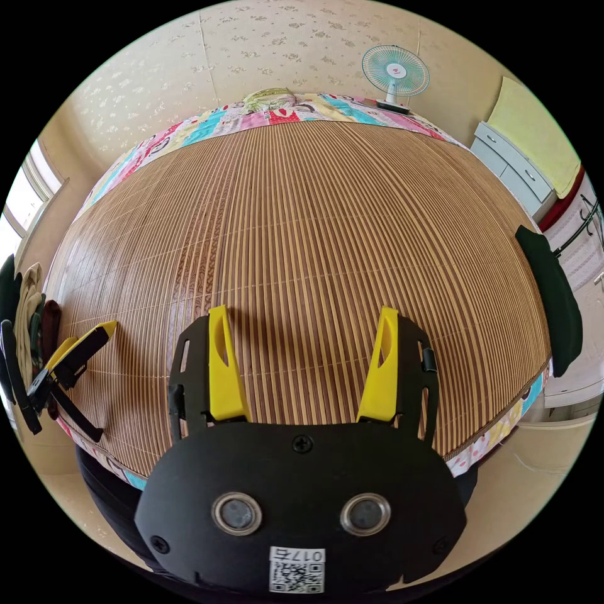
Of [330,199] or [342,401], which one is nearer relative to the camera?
[342,401]

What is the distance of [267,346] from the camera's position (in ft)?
0.472

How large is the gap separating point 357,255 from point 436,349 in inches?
4.82

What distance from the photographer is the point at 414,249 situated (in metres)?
0.175

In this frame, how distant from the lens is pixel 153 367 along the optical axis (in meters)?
0.139

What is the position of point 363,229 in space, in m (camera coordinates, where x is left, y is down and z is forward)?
(-0.072, -0.091, 0.184)

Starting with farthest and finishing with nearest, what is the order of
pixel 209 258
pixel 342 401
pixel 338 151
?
pixel 338 151
pixel 209 258
pixel 342 401

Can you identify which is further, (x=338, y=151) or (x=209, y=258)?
(x=338, y=151)

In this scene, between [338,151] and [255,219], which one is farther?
[338,151]

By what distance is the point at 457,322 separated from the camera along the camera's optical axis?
0.145m

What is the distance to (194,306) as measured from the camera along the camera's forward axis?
159 millimetres

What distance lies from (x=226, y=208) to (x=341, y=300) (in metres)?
0.195

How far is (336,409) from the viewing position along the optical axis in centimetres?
12.5

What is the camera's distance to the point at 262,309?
155 mm

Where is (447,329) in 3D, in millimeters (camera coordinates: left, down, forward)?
(-149, 21, 143)

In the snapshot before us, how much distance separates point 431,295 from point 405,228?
9.2cm

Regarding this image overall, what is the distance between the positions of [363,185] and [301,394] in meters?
0.280

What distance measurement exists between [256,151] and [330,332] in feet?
1.261

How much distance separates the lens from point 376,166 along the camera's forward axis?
24.2 centimetres

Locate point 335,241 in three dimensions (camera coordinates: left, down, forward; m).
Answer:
(-0.037, -0.071, 0.178)

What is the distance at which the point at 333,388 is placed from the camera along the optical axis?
5.17 inches

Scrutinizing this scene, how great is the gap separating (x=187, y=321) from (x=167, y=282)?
64 millimetres

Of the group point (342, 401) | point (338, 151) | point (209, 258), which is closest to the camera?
point (342, 401)
